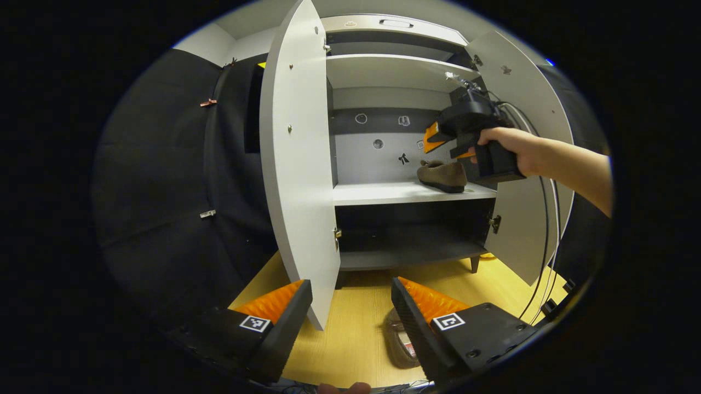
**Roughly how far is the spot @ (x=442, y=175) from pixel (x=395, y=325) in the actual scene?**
roughly 17.8 inches

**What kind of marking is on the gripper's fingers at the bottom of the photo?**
Square black and white markers

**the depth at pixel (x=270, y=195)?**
roughly 5.8 inches

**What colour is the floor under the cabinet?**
The floor is yellowish, like light wood.

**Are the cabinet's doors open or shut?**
The cabinet's doors are open.

